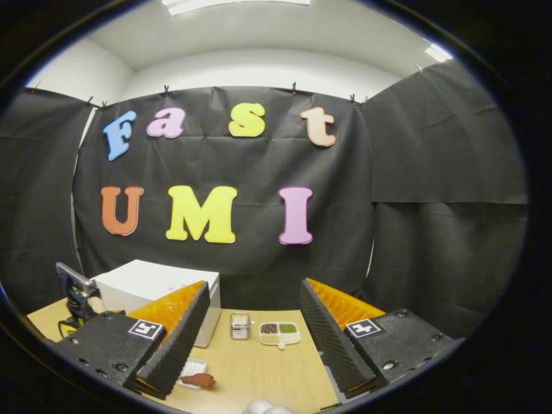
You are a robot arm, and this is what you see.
In the actual world, pixel (171, 79) is how far from pixel (268, 247)?
The actual distance between pixel (171, 79) and pixel (268, 247) is close to 139.7 centimeters.
What distance is pixel (171, 79) from the camera at?
The distance between the camera and pixel (171, 79) comes out to 81.6 centimeters.
I want to know how far pixel (204, 255) is from the camera.
In camera coordinates, pixel (204, 255) has a depth of 83.1 centimeters.
Looking at this photo, what's the depth of pixel (268, 247)?
Pixel (268, 247) sits 86.1 centimeters from the camera.
Quick one: pixel (398, 169) or pixel (145, 272), which is farther out from the camera?
Comparing pixel (145, 272) with pixel (398, 169), the object at greater depth is pixel (398, 169).
